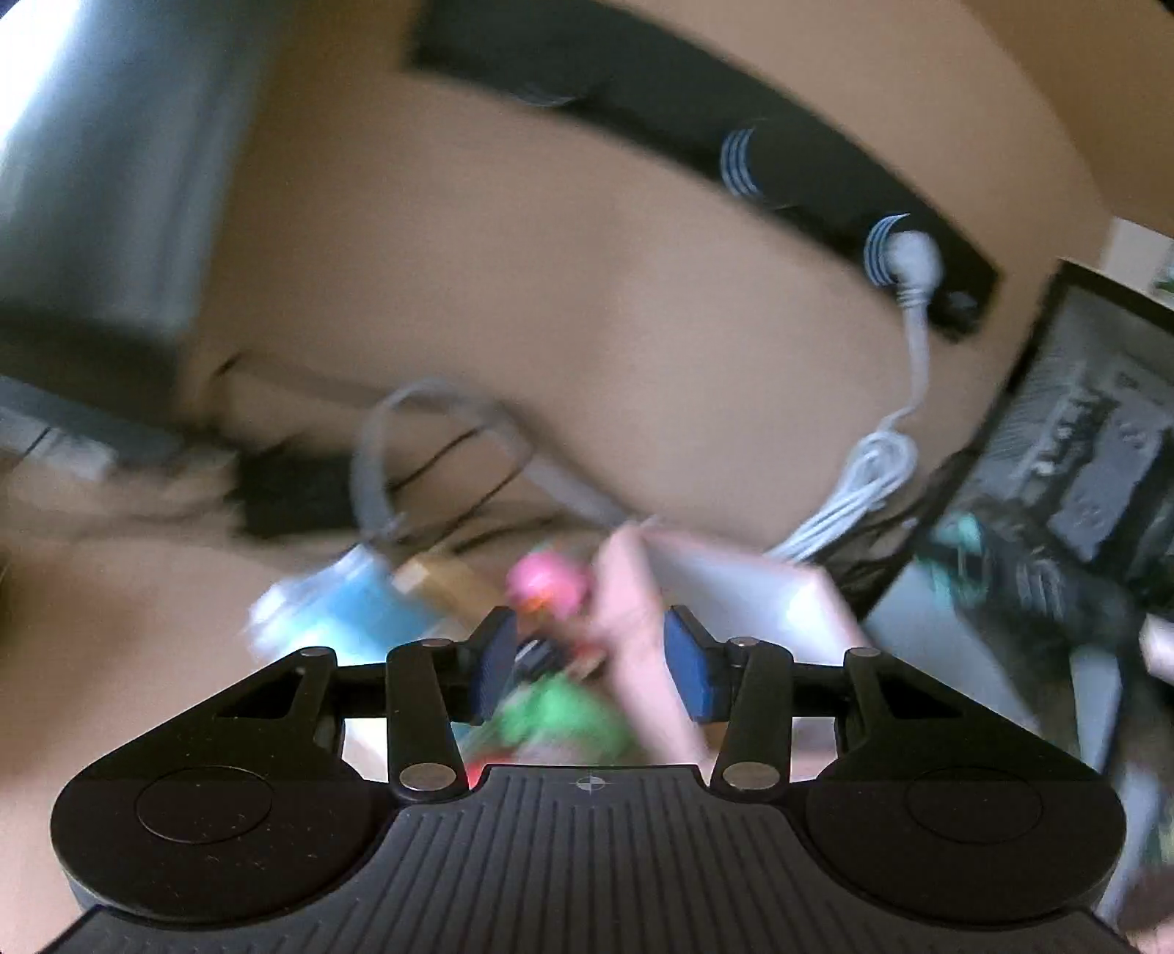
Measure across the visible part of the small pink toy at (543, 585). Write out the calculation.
Physical size ≈ 5.4 cm
Opposite edges: (513, 566), (581, 608)
Size in pixels = √((581 − 513)² + (608 − 566)²) = 80 px
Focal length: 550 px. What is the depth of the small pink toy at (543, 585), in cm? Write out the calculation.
Distance from the camera = focal length × physical size / size in pixels = 550 × 5.4 / 80 = 37.1 cm
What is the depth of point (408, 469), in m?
0.40
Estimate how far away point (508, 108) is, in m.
0.28
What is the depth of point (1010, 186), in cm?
32.8
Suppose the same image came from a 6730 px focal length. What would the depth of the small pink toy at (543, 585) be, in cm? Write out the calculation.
Distance from the camera = focal length × physical size / size in pixels = 6730 × 5.4 / 80 = 454.3 cm
